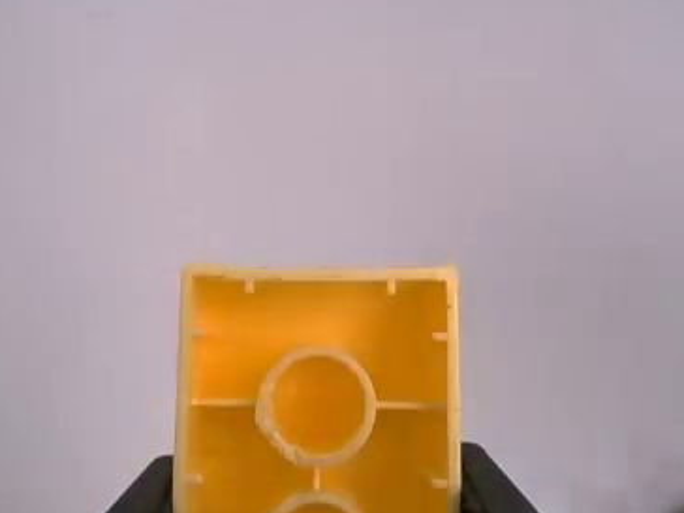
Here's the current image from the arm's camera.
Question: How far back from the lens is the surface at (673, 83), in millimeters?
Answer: It's 477 mm away.

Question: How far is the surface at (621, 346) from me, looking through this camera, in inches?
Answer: I'd say 15 in.

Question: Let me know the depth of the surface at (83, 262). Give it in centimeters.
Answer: Looks like 29 cm.

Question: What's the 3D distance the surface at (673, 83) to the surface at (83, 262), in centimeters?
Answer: Somewhere around 39 cm.

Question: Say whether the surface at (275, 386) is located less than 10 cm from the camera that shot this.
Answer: Yes

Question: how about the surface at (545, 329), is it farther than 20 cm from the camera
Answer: Yes

